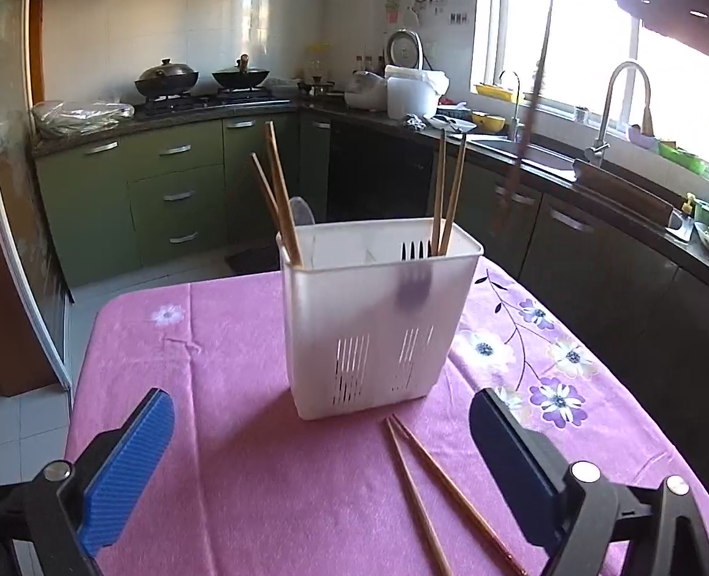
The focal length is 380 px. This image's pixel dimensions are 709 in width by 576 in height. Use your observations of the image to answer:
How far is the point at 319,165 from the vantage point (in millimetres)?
1706

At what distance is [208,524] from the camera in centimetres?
22.2

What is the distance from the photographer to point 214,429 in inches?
11.65

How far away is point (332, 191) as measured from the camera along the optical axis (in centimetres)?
168.8

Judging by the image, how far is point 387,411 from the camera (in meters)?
0.333

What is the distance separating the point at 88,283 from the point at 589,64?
97.13 inches

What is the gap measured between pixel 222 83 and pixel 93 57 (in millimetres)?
754

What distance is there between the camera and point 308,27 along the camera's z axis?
1996 millimetres

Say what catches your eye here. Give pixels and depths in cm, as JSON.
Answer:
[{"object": "white slotted utensil holder", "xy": [375, 318], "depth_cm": 26.5}, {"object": "tiled floor", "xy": [31, 410], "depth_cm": 94.4}, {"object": "black fork", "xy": [416, 277], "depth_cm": 25.4}, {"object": "sink", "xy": [540, 153], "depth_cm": 120.9}, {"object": "pink floral tablecloth", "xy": [227, 490], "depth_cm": 24.8}]

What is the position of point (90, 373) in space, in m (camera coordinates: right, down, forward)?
(-0.277, 0.091, 0.320)

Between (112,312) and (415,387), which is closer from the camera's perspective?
(415,387)

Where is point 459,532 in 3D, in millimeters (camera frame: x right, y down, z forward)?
(84, 183, 235)

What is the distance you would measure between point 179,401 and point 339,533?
0.190m

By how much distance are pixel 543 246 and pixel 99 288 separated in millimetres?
1862

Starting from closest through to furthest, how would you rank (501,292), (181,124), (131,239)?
(501,292)
(181,124)
(131,239)

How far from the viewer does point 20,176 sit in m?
0.943

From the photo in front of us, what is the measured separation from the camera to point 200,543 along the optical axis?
207 millimetres

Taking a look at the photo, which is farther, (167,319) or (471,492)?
(167,319)
